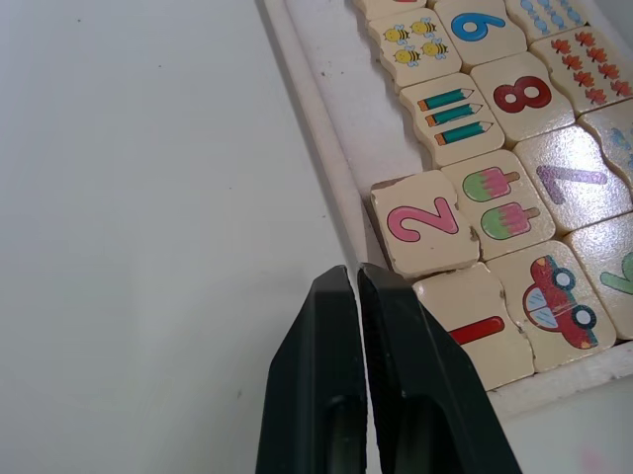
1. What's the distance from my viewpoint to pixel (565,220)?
4.9 in
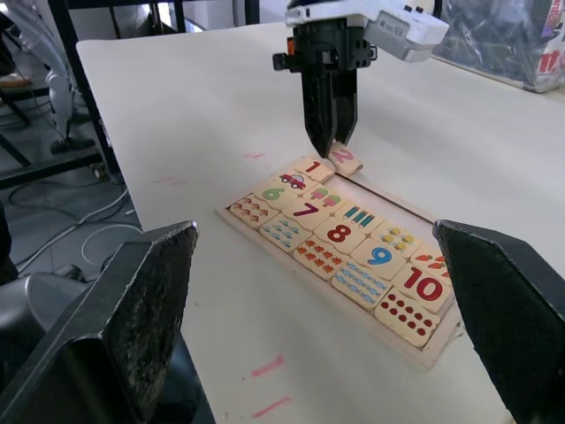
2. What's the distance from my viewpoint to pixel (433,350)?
8.1 in
